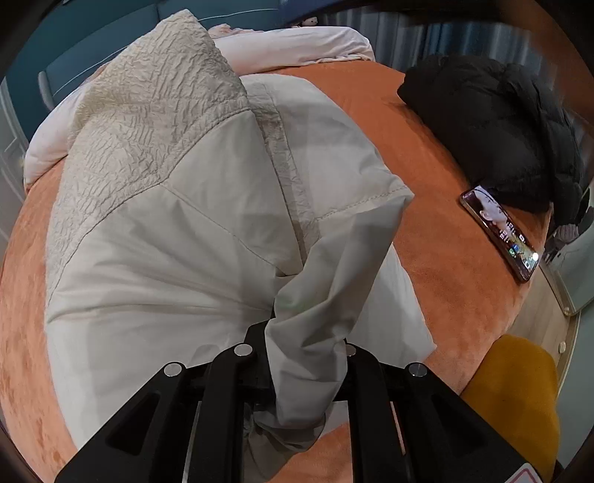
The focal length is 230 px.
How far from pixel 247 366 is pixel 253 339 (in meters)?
0.015

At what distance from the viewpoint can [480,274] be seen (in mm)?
206

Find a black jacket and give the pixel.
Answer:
[493, 130]

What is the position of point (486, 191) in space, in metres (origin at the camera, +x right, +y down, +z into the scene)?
(0.298, -0.091, 0.262)

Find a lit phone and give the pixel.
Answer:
[501, 232]

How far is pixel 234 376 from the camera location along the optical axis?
62mm

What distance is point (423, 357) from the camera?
161mm

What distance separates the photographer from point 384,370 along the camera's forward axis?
0.234ft

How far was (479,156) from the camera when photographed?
0.841 ft

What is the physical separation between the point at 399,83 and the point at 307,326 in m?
0.885

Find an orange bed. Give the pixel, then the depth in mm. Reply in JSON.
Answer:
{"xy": [438, 230], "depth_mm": 241}

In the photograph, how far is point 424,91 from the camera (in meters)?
0.350

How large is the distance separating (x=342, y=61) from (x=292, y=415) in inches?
46.20

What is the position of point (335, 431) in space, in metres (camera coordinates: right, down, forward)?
(0.030, 0.144, 0.138)

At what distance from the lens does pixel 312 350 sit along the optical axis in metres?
0.068

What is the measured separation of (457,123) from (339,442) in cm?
47.9

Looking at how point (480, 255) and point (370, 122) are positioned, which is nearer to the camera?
point (480, 255)

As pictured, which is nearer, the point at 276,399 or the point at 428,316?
the point at 276,399

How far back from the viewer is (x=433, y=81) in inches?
12.67

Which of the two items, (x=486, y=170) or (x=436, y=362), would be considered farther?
(x=486, y=170)
